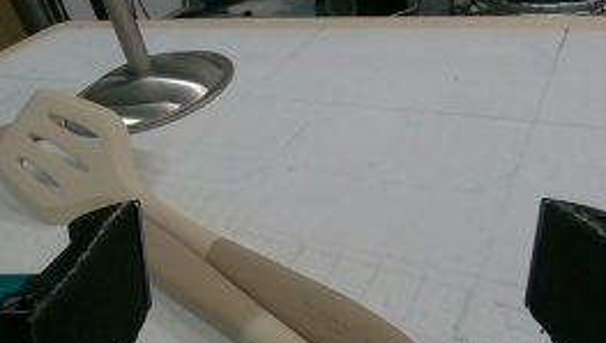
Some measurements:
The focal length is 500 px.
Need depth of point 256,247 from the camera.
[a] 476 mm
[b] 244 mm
[b] 244 mm
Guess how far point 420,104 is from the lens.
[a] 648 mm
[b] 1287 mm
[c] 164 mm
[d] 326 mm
[d] 326 mm
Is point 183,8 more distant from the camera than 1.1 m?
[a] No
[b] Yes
[b] Yes
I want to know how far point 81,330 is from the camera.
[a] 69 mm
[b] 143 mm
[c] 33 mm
[a] 69 mm
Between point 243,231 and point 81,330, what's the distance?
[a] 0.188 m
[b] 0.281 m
[a] 0.188 m
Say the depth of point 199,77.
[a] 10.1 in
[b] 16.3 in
[b] 16.3 in
